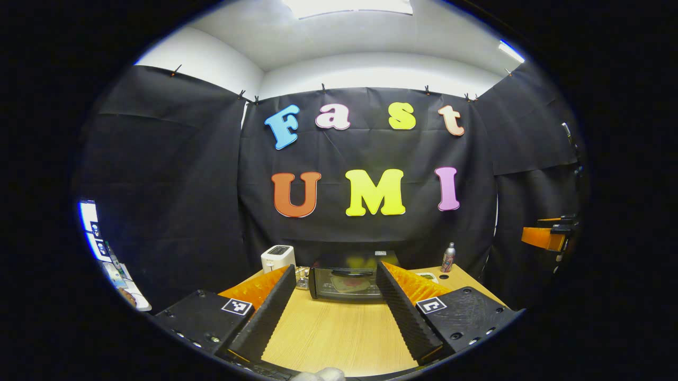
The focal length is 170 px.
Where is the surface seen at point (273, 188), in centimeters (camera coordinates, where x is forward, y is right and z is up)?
(98.3, -39.2, 4.8)

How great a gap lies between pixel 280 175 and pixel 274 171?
67 millimetres

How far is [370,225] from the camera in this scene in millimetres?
882

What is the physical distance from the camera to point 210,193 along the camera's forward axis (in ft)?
2.397

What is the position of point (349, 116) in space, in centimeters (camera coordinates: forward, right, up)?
(94.4, 7.3, 55.5)

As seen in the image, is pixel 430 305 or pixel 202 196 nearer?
pixel 430 305

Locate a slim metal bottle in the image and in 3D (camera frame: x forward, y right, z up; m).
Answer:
[448,257], at (0.628, 0.531, -0.341)

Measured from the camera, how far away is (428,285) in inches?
3.56

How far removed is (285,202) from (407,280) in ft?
3.016

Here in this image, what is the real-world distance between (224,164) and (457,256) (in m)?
1.553

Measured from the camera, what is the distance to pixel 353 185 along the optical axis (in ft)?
3.004

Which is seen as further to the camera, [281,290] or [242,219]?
[242,219]

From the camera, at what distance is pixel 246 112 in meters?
0.997

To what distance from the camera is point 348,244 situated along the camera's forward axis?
0.886 metres

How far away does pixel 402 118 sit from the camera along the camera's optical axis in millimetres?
909

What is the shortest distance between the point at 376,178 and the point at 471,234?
2.431 feet

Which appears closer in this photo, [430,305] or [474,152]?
[430,305]

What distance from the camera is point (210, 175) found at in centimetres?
72.9

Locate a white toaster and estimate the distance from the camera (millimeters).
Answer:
(277,257), 656 millimeters

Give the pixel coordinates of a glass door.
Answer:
(346, 275)
